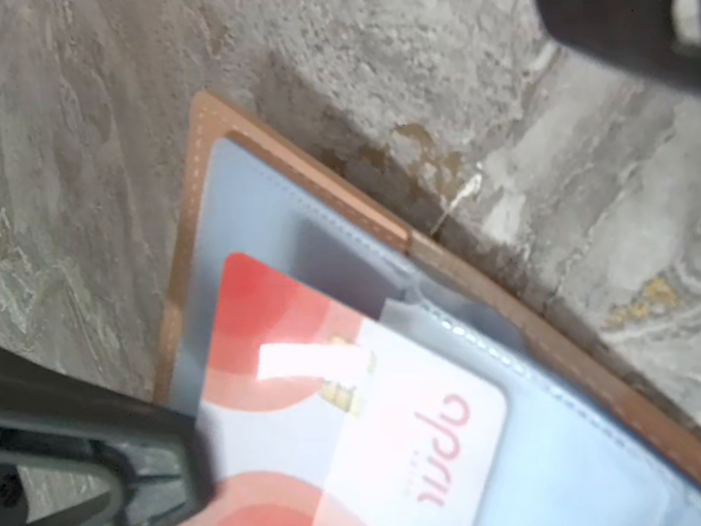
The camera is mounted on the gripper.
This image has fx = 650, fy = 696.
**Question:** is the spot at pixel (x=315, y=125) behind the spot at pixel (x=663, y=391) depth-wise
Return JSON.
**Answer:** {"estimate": true}

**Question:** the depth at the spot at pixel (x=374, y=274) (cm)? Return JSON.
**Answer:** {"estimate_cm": 11.3}

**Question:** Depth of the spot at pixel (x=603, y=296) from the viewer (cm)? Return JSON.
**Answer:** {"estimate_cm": 8.8}

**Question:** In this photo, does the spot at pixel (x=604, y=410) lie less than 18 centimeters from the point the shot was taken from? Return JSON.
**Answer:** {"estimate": true}

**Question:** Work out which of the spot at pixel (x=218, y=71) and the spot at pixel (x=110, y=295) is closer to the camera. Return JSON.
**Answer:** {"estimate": "spot at pixel (x=218, y=71)"}

